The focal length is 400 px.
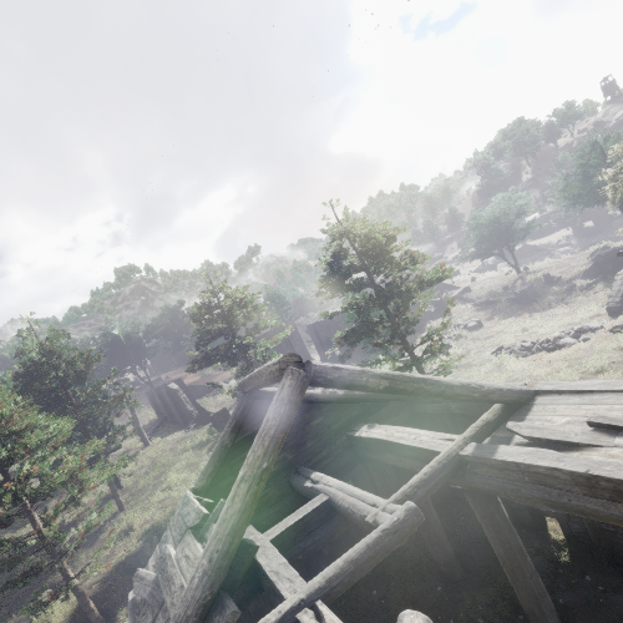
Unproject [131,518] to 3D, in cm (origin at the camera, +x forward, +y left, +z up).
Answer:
(1977, 946, -1094)

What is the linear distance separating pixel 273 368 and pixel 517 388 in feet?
17.0

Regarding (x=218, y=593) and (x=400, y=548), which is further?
(x=400, y=548)

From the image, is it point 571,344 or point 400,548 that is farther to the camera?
point 571,344

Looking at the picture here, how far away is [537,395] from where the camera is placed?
27.7ft

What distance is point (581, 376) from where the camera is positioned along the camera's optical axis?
59.3ft

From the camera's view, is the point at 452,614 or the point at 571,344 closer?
the point at 452,614

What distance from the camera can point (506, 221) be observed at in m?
49.0

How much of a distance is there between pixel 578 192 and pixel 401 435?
154 feet

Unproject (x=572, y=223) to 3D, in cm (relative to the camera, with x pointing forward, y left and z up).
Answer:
(7681, -4809, 1572)

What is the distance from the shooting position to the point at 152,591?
701 centimetres

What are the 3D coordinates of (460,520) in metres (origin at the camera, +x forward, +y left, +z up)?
(11.82, -4.53, -6.42)

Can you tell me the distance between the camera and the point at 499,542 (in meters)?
7.61

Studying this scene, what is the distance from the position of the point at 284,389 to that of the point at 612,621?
8.38 meters

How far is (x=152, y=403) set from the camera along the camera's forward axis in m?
46.3

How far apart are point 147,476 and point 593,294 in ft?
127

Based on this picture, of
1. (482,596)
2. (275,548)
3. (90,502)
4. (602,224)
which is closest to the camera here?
(275,548)

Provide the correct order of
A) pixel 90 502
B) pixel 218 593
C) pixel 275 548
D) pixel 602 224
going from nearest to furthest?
1. pixel 218 593
2. pixel 275 548
3. pixel 90 502
4. pixel 602 224

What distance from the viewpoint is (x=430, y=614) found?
942cm

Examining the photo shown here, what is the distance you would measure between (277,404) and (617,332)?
2272 cm

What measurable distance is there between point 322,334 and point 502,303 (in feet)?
60.8

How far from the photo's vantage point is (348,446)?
37.4 feet

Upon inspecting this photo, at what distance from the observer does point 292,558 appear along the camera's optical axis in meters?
7.60
